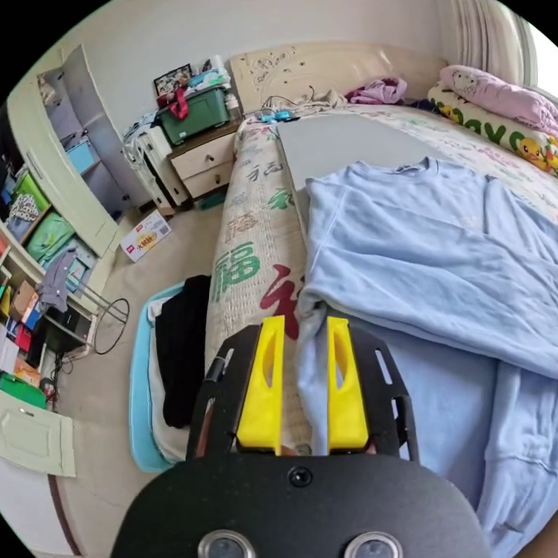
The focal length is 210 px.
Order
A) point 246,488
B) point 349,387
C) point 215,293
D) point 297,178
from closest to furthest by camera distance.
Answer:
point 246,488 < point 349,387 < point 215,293 < point 297,178

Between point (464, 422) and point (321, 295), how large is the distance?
18.1 cm

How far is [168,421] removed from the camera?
0.379m

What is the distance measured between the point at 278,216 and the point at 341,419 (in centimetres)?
36.1

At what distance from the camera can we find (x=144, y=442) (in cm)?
38.8

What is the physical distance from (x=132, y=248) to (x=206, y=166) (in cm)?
80.0

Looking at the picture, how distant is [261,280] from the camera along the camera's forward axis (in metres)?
0.280

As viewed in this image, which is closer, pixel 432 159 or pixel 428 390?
pixel 428 390

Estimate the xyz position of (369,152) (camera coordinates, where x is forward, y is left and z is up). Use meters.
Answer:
(0.480, -0.230, 0.358)

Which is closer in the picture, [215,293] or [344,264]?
[344,264]

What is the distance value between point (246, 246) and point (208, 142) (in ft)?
4.310

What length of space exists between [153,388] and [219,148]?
142.1 centimetres

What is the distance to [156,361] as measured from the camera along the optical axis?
1.726ft

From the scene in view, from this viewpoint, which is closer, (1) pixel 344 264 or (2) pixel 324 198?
(1) pixel 344 264

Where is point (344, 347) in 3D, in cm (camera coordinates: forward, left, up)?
(9.0, -3.1, -3.2)

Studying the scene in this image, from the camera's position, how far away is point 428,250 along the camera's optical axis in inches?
8.71

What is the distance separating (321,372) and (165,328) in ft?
1.676

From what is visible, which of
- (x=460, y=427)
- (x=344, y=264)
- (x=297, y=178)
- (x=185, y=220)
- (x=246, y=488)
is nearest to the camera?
(x=246, y=488)

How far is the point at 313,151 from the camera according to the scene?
1.800 ft

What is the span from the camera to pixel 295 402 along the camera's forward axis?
16.6 cm

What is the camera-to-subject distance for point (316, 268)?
22.9 centimetres

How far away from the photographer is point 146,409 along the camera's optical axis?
17.95 inches

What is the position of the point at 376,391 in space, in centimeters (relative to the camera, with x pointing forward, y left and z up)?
(6.5, -3.7, -4.3)
